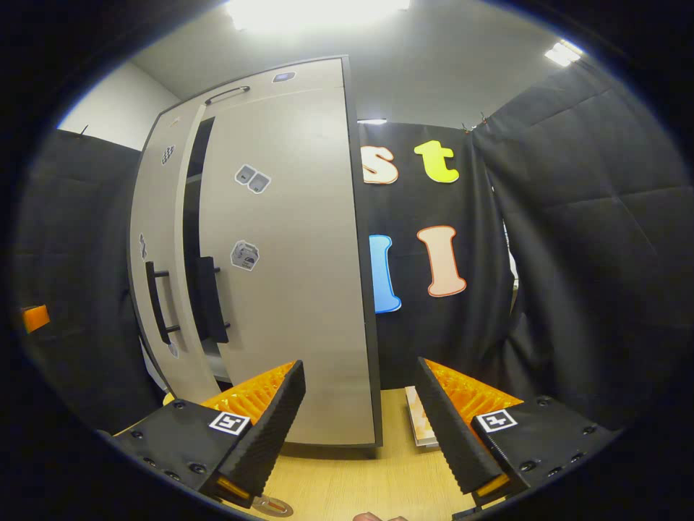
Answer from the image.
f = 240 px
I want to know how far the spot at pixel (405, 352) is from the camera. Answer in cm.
82.6
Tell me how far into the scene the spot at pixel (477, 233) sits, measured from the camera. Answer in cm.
86.0
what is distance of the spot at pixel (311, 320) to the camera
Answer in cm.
30.7
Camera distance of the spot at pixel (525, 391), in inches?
22.9
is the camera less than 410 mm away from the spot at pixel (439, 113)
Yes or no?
No.
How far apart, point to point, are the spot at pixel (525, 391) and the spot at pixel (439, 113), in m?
1.615
